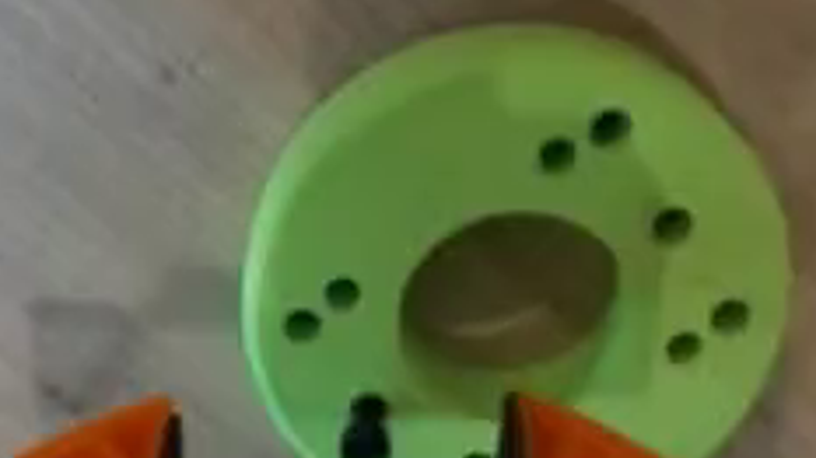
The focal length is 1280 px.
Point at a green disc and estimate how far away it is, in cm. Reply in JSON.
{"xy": [471, 270], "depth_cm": 22.2}
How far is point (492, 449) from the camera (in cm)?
21.8
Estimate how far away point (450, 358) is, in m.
0.224
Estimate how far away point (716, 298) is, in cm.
20.4
